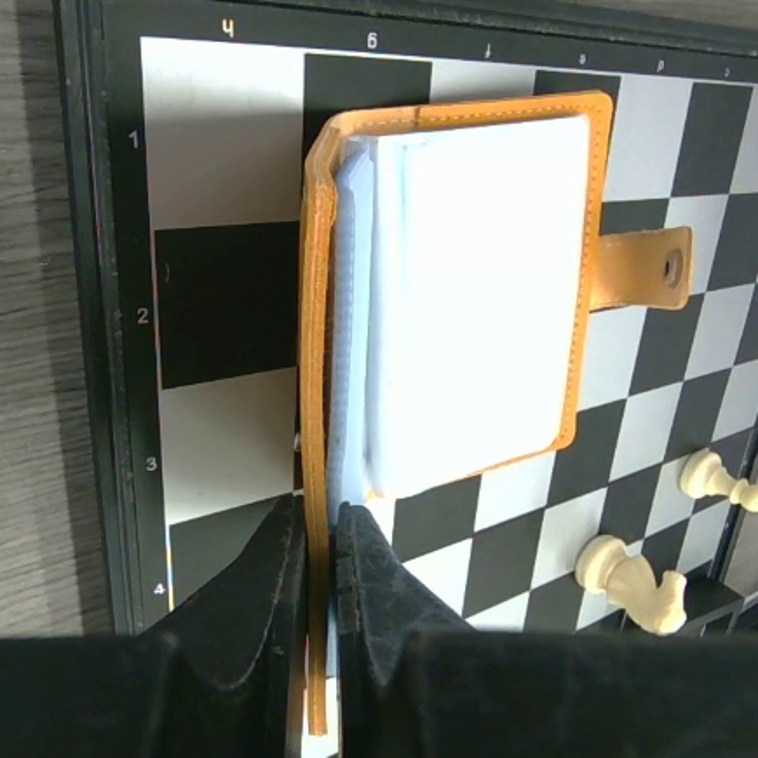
Input: Say how far the tool tip is from the snap strap.
Output: 123 millimetres.
